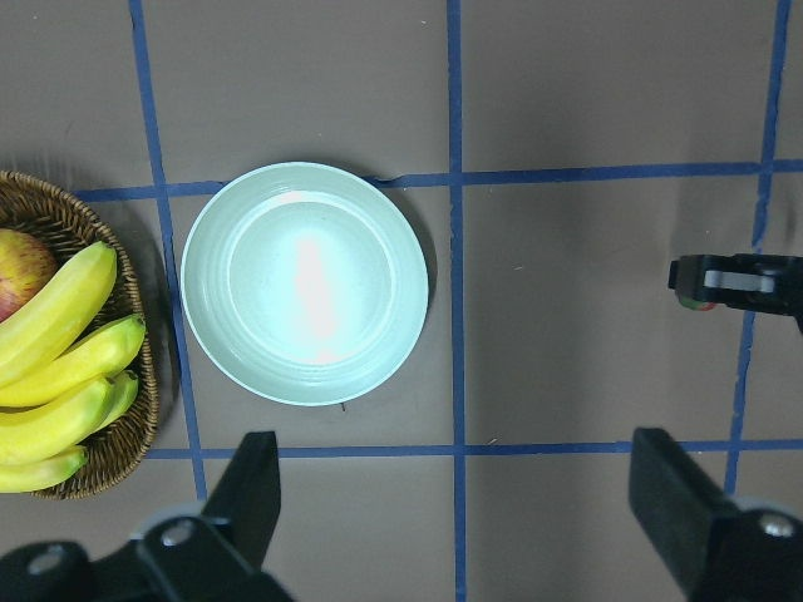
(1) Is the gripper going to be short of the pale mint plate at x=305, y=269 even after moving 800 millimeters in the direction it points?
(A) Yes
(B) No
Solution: B
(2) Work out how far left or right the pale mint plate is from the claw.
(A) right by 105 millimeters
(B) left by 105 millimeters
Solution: B
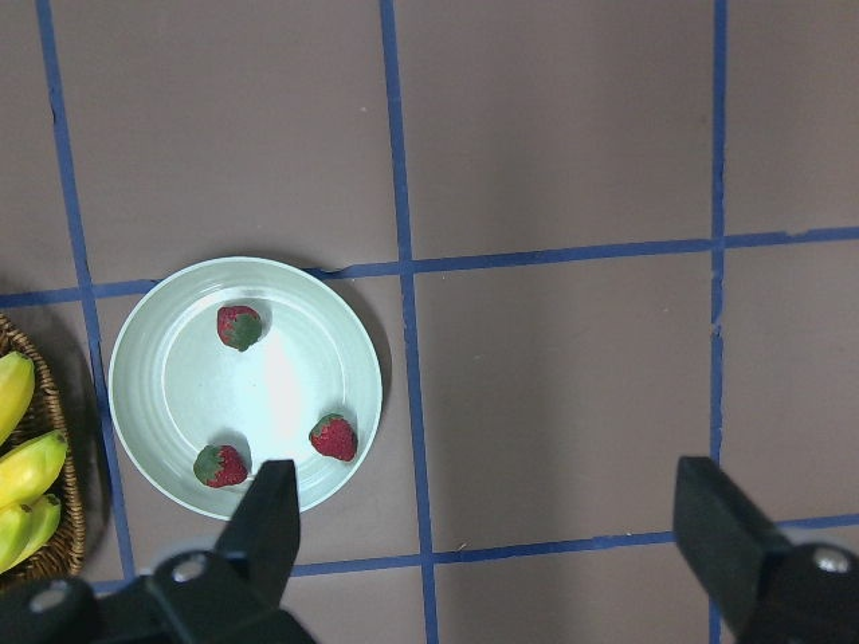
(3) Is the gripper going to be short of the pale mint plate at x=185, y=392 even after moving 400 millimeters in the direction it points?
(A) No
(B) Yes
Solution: A
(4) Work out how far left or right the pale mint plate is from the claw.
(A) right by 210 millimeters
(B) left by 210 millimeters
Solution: B
